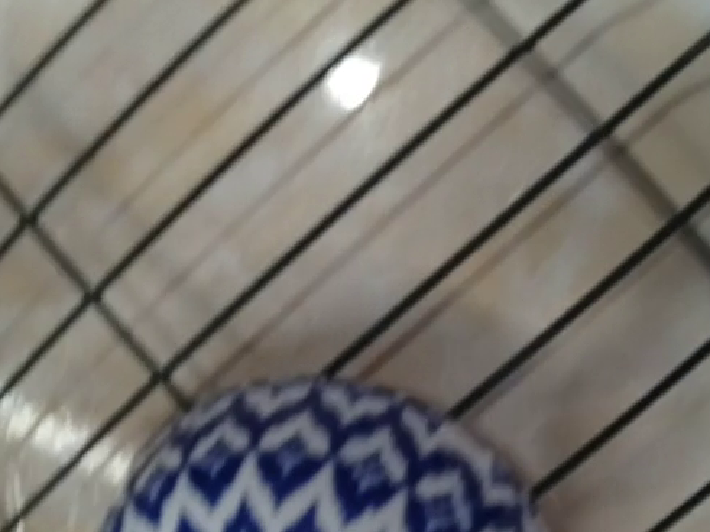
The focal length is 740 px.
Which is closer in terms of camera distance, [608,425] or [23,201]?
[608,425]

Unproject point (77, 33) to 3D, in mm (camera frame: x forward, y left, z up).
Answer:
(199, 79, 66)

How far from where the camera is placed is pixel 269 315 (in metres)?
0.192

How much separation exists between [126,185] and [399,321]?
8.3cm

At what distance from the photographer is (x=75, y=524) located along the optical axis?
20.6cm

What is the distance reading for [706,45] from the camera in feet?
0.556

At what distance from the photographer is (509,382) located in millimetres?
183

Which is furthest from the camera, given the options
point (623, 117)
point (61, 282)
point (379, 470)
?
point (61, 282)

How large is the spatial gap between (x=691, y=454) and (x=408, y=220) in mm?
95

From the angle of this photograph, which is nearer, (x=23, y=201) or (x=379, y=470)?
(x=379, y=470)

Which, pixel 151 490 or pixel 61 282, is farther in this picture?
pixel 61 282

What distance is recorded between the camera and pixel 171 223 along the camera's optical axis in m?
0.194

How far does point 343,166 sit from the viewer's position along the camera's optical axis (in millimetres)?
188

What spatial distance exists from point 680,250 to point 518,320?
4.4 centimetres

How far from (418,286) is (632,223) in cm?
5.6

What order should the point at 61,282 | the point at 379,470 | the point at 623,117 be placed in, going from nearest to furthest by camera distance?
the point at 379,470 → the point at 623,117 → the point at 61,282

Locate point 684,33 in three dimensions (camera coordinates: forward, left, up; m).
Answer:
(0.172, -0.082, 0.059)

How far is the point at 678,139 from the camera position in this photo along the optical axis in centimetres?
17.3

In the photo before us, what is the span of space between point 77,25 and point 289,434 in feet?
0.436

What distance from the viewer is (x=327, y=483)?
13.3 cm

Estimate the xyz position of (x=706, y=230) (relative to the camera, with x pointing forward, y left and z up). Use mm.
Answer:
(173, -87, 9)

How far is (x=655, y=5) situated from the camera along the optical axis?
172mm

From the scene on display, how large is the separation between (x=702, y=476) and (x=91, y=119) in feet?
0.626
